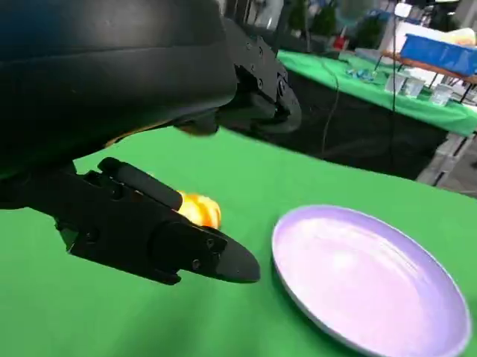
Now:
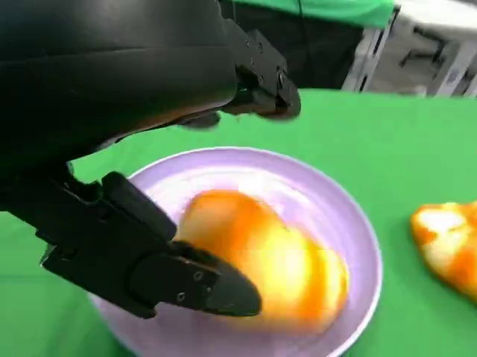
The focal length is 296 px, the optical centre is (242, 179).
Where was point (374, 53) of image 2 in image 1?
[454, 156]
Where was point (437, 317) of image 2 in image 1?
out of view
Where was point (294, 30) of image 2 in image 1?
[383, 122]
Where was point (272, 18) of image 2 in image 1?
[366, 108]
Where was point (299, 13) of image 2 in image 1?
[392, 110]
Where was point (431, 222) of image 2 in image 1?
out of view
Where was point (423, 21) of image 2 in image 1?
out of view
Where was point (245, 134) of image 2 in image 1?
[351, 202]
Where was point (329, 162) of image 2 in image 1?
[417, 240]
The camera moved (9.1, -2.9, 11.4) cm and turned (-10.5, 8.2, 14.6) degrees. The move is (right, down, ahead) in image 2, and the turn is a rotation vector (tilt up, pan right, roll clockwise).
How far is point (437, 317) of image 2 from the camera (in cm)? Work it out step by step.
Match in image 1: out of view, so can't triangulate
Estimated depth ≈ 19.3 cm
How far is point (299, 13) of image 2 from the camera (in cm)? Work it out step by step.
Match in image 1: (392, 110)
Lens distortion: small
With the camera's turn undone = (392, 110) rotated by (10.5, -8.2, -14.6) degrees = (322, 24)
Parallax in x = 322 − 299 = 23 px
Pixels from centre = 322 − 242 = 80 px
Depth = (focal length × move right − pixels from centre × move ahead) / parallax = (296 × 9.1 − 80 × 11.4) / 23 = (2693.6 − 912) / 23 = 1781.6 / 23 = 77.5 cm
